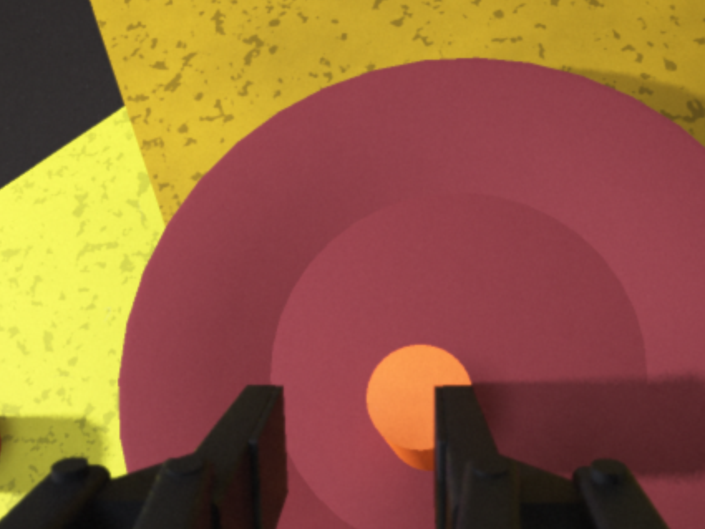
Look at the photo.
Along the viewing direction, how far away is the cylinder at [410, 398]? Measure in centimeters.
approx. 21 cm
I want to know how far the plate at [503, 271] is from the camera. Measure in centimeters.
approx. 27 cm
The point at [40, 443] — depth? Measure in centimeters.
approx. 27 cm
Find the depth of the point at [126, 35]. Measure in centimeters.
approx. 34 cm
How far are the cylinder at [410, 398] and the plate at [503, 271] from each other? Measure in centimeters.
approx. 8 cm
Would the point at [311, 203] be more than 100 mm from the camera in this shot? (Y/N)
Y
